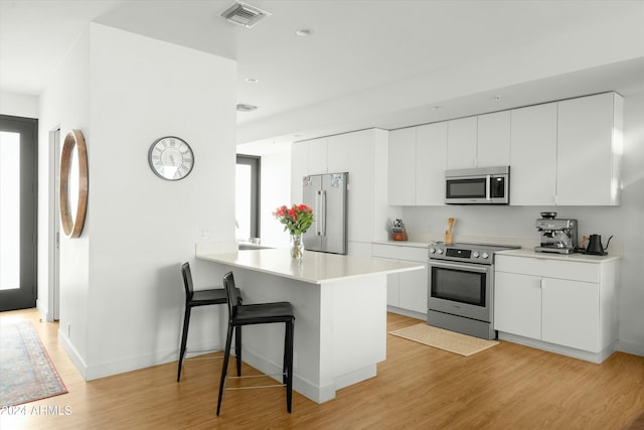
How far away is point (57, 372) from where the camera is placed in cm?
335

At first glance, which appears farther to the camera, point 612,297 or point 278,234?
point 278,234

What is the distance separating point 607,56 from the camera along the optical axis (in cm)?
317

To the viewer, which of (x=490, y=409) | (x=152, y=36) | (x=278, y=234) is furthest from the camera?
(x=278, y=234)

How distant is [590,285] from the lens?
3715mm

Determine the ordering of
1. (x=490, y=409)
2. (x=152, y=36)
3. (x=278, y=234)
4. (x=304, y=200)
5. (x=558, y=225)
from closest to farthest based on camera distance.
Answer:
(x=490, y=409) < (x=152, y=36) < (x=558, y=225) < (x=304, y=200) < (x=278, y=234)

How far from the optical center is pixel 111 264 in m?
3.33

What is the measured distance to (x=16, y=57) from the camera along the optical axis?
393 centimetres

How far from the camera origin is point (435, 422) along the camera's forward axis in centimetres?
264

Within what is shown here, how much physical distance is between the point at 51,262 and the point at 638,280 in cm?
599

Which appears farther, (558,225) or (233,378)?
(558,225)

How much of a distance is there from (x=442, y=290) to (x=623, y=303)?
167 centimetres

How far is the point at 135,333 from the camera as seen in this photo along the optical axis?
3457 millimetres

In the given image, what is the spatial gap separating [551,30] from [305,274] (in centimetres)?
263

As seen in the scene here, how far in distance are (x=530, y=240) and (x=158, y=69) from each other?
4039mm

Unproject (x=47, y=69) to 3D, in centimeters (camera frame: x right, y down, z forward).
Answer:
(-270, -142, 425)

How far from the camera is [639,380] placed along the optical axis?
11.0ft

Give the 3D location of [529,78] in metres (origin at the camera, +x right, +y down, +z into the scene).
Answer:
(1.72, -1.13, 3.58)

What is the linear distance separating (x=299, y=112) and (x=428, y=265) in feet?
8.67

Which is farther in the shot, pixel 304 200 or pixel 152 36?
pixel 304 200

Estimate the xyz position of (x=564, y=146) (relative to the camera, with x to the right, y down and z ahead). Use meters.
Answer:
(2.29, -0.65, 4.10)

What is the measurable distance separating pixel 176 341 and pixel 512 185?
11.8ft

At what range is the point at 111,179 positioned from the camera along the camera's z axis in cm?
333
